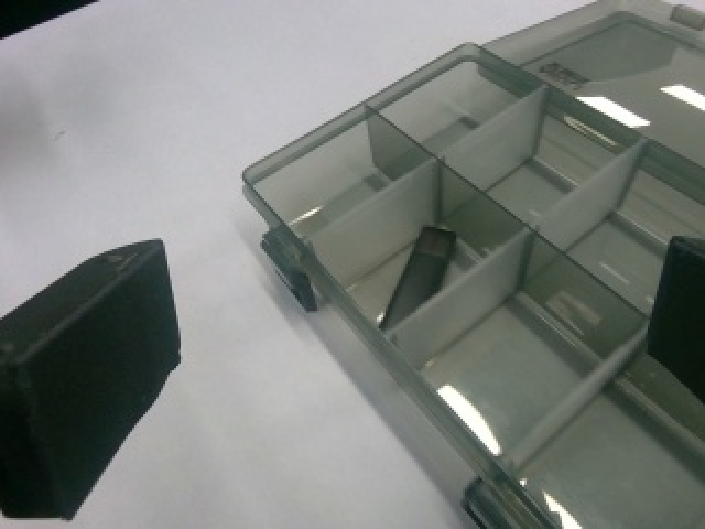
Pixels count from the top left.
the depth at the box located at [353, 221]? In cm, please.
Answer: 18.0
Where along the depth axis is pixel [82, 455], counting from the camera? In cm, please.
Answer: 6.6
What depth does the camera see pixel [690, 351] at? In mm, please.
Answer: 78
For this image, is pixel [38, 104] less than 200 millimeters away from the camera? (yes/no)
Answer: No.
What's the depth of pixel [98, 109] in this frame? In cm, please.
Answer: 31.6
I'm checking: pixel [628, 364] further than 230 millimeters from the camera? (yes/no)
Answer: No.
